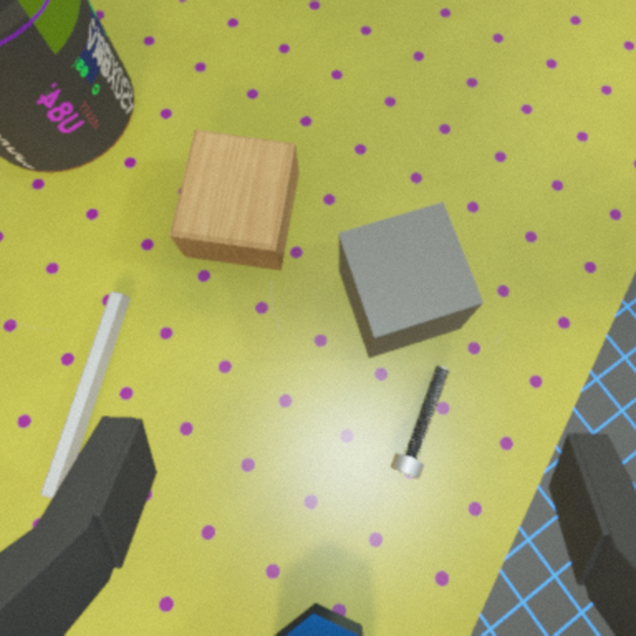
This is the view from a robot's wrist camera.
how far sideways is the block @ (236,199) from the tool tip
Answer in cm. Left: 3.8 cm
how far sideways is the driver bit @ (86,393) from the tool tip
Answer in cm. Left: 8.2 cm
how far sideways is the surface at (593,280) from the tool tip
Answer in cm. Right: 7.9 cm
